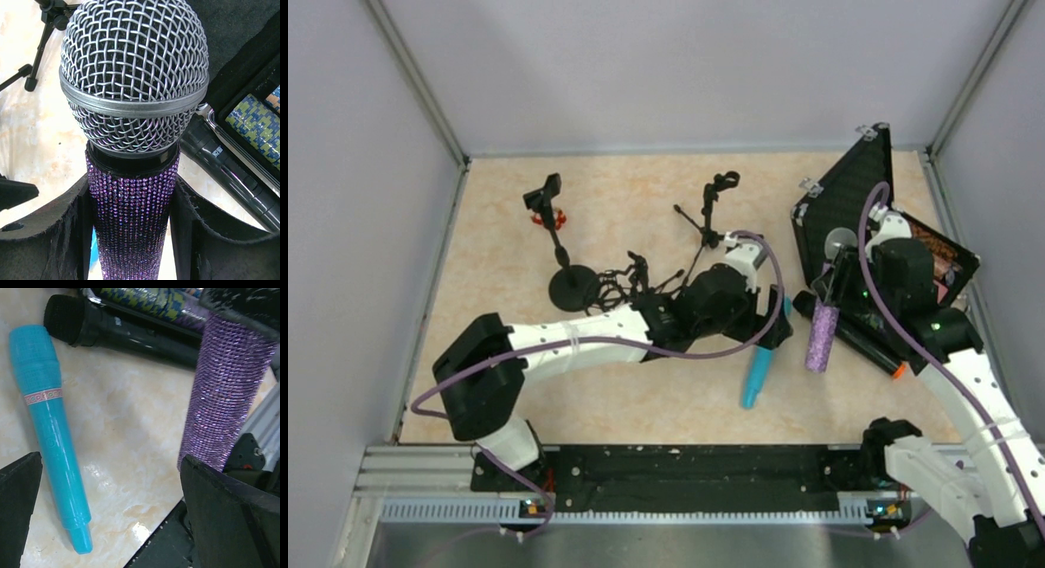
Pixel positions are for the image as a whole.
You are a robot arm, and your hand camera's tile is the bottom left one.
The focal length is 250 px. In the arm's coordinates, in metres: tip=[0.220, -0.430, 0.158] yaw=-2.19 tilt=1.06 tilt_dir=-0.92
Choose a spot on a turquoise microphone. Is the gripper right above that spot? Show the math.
Turquoise microphone: at (49, 425)
Where the gripper would land: (54, 459)
Error right in the image ≈ -0.007 m
Error up in the image ≈ 0.033 m
Image right, in the arm's axes = (cos(yaw), sin(yaw)) = (cos(-2.19), sin(-2.19)) = (-0.580, -0.814)
Image up, in the arm's axes = (-sin(yaw), cos(yaw)) = (0.814, -0.580)
Move = error right × image right + error up × image up = -0.007 × (-0.580, -0.814) + 0.033 × (0.814, -0.580) = (0.031, -0.013) m
Target = tip + move = (0.220, -0.430) + (0.031, -0.013) = (0.251, -0.443) m
Length of the move = √(0.031² + (-0.013)²) = 0.034 m
Lined up (within 0.02 m)? 0.034 ≥ 0.02, so no
